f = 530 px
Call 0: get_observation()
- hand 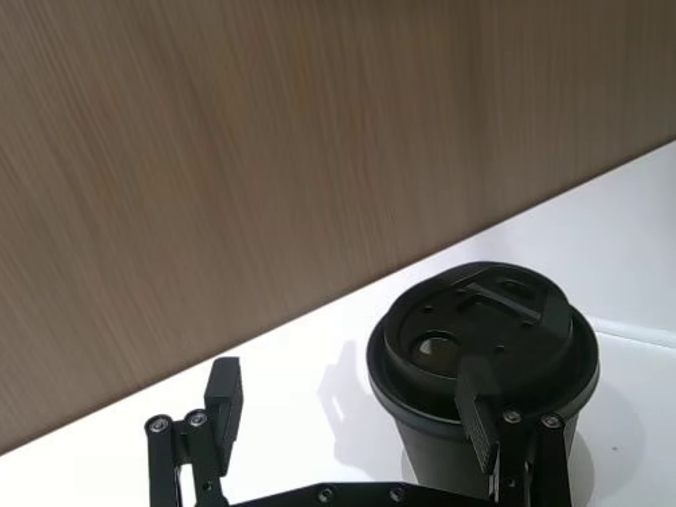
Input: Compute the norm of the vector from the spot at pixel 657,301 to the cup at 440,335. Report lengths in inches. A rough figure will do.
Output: 9 inches
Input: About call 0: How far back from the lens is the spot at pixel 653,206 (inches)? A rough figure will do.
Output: 18 inches
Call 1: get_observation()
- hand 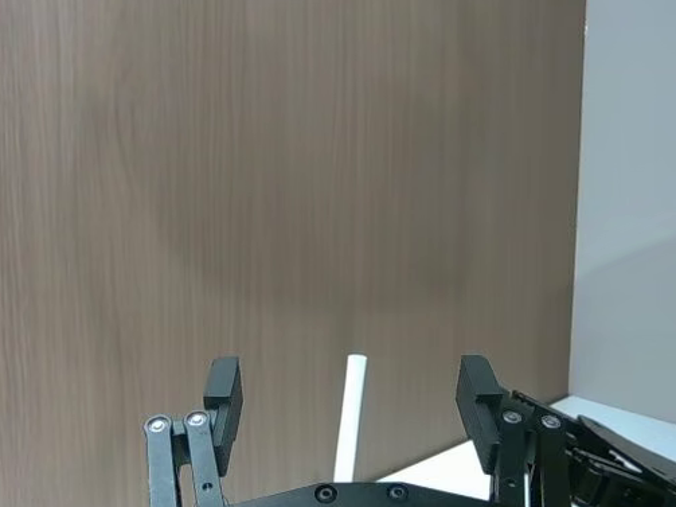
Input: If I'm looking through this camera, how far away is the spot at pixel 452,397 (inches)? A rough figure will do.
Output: 25 inches
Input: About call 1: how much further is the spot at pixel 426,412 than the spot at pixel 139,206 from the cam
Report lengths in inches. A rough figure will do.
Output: 9 inches
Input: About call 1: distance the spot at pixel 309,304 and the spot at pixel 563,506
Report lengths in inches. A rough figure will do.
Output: 14 inches
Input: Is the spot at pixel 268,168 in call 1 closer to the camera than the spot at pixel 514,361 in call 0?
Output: No
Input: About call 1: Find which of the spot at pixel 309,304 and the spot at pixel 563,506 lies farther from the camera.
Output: The spot at pixel 309,304
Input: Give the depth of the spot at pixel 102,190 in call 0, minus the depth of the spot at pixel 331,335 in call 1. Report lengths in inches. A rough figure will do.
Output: -7 inches
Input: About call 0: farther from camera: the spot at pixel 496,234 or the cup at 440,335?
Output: The spot at pixel 496,234
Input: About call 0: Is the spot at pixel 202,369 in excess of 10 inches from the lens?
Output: Yes
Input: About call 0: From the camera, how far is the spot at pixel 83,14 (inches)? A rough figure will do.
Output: 11 inches
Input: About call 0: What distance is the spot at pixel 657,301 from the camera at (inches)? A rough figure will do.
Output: 14 inches
